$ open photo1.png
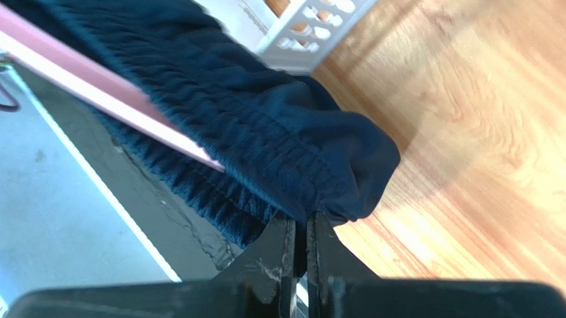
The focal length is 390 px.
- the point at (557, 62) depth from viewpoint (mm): 232
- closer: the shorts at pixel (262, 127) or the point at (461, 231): shorts at pixel (262, 127)
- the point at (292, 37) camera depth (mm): 242
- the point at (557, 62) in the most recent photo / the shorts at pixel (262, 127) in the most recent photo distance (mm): 214
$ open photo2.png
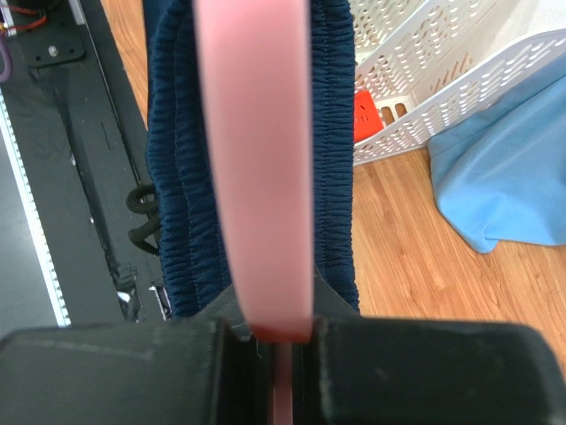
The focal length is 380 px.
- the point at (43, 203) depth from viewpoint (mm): 448
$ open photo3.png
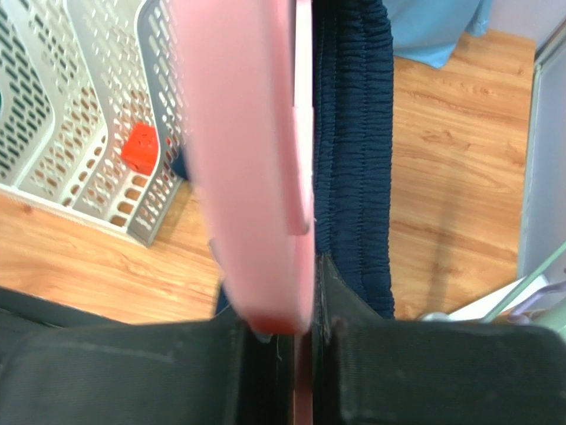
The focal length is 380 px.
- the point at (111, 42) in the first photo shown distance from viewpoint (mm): 129
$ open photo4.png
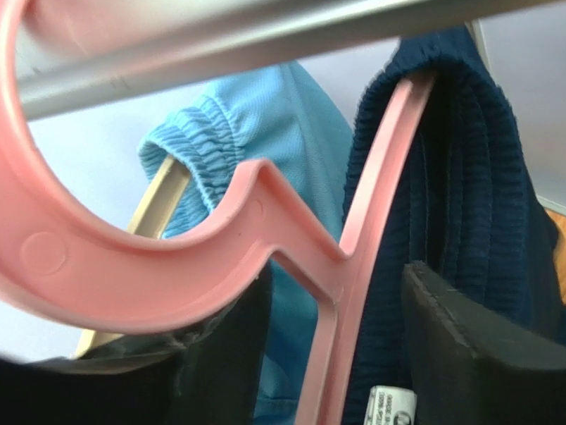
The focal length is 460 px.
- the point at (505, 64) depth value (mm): 504
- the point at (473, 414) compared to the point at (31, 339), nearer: point at (473, 414)
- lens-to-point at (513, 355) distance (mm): 70
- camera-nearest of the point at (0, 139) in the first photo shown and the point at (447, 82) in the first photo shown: point at (447, 82) in the first photo shown
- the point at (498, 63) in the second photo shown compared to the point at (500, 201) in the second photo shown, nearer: point at (498, 63) in the second photo shown
